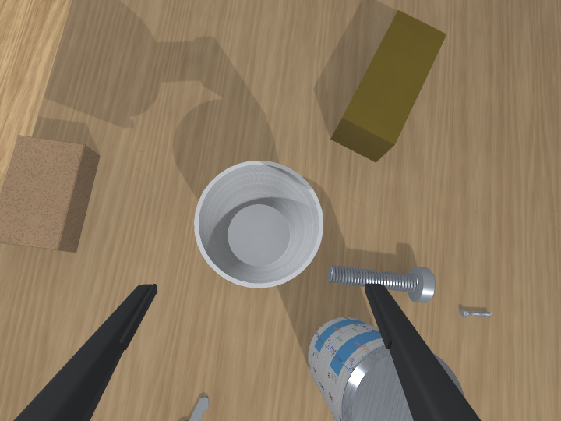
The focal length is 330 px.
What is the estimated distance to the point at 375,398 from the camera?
16.6 cm

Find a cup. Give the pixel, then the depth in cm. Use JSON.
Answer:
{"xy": [259, 224], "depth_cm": 29.7}

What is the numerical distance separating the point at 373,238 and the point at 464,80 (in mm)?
198

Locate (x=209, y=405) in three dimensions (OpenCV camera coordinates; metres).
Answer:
(-0.058, 0.160, 0.270)

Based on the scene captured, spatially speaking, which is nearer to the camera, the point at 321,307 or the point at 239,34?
the point at 321,307

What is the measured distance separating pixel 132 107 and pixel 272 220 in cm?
17.2

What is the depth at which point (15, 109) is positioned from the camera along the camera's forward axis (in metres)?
0.974

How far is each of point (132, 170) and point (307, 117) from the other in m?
0.172

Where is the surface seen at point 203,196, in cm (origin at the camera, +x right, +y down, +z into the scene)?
(-5.2, -0.9, 22.5)

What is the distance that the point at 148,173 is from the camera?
30.3cm

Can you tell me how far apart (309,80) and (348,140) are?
78 millimetres

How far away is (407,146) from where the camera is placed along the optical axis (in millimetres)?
327

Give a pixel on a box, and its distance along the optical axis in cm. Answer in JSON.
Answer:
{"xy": [47, 193], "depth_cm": 26.5}

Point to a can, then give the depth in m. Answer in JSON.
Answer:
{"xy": [358, 373], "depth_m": 0.169}

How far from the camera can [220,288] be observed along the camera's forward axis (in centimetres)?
28.8

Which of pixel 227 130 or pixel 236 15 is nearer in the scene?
pixel 227 130

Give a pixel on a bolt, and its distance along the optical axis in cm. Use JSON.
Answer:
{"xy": [411, 283], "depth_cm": 28.0}

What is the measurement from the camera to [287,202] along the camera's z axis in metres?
0.273

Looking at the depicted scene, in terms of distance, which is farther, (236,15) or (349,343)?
(236,15)

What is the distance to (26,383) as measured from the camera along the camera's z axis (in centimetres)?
26.4

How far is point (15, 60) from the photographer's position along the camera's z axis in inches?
39.49

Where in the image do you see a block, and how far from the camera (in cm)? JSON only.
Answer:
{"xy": [389, 87], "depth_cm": 28.6}
